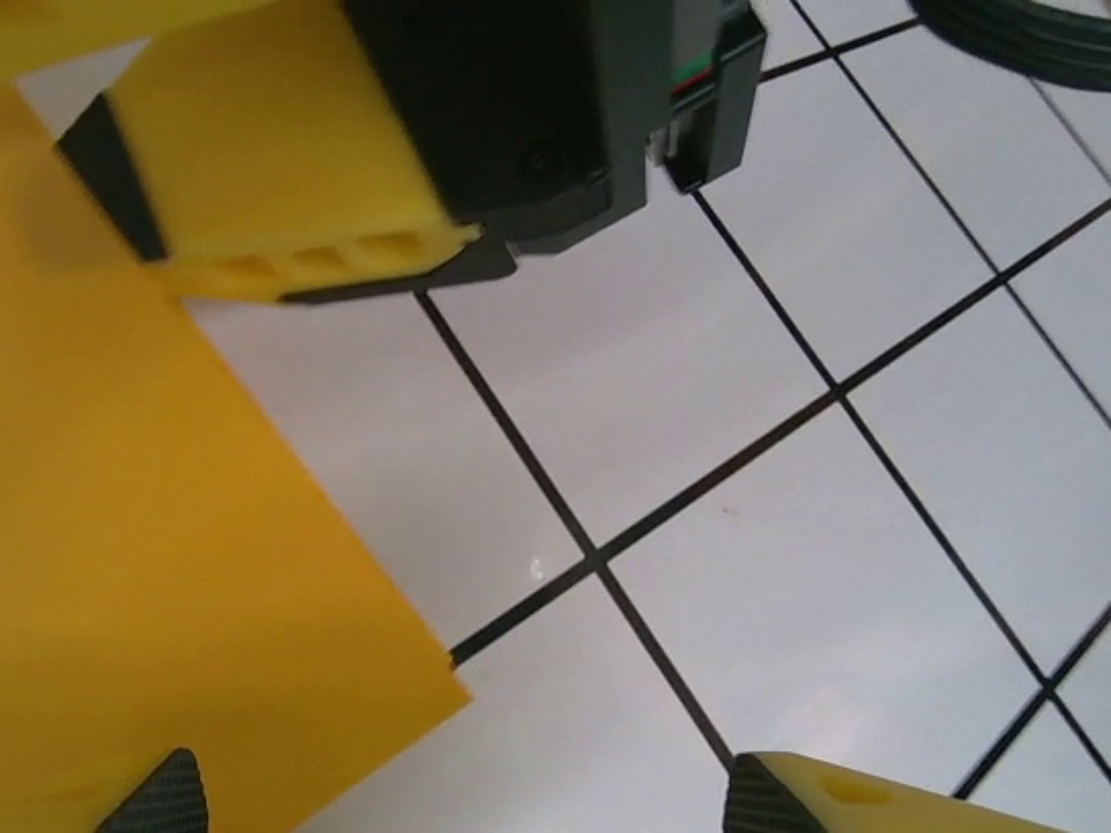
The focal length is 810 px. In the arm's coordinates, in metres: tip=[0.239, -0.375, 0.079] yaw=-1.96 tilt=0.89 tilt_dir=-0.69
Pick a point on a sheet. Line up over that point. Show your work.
Sheet: at (52, 511)
Going straight down, the gripper lands at: (339, 796)
Offset right in the image ~ -0.059 m
Offset up in the image ~ 0.051 m
Image right, in the arm's axes = (cos(yaw), sin(yaw)) = (cos(-1.96), sin(-1.96)) = (-0.379, -0.925)
Image up, in the arm's axes = (-sin(yaw), cos(yaw)) = (0.925, -0.379)
Move = offset right * image right + offset up * image up = -0.059 * (-0.379, -0.925) + 0.051 * (0.925, -0.379) = (0.070, 0.035) m
New position = tip + move = (0.239, -0.375) + (0.070, 0.035) = (0.309, -0.340) m
Length of the move = sqrt(0.070**2 + 0.035**2) = 0.078 m
Lined up before the move (within 0.02 m)? 0.078 >= 0.02, so no
